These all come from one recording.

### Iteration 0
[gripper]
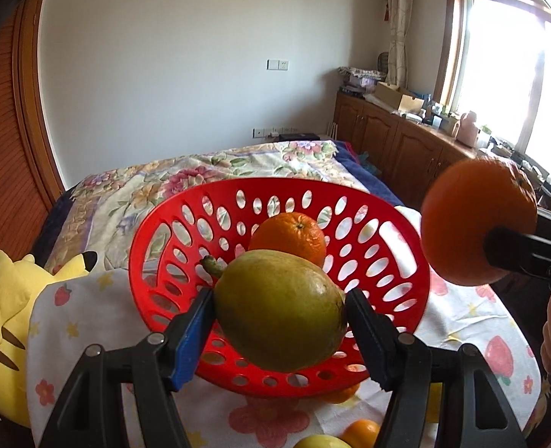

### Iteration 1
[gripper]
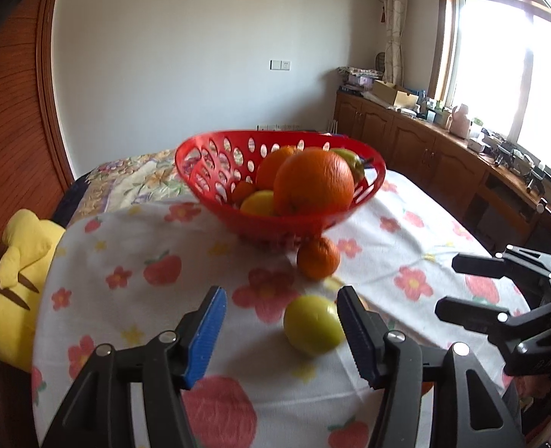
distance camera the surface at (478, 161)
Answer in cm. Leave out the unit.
86.4
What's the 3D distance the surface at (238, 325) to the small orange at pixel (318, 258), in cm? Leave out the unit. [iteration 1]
10.0
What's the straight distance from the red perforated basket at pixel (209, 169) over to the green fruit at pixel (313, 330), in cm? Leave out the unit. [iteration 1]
24.3
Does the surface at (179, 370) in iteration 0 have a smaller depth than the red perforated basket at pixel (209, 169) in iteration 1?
yes
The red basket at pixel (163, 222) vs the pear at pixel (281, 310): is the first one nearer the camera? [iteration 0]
no
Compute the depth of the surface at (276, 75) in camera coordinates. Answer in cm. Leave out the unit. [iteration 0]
160.3
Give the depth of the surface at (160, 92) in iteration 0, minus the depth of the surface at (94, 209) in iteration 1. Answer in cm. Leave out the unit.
70.3
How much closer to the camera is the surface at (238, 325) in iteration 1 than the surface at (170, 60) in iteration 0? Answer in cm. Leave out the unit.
105.6
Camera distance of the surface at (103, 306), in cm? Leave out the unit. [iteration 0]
21.3
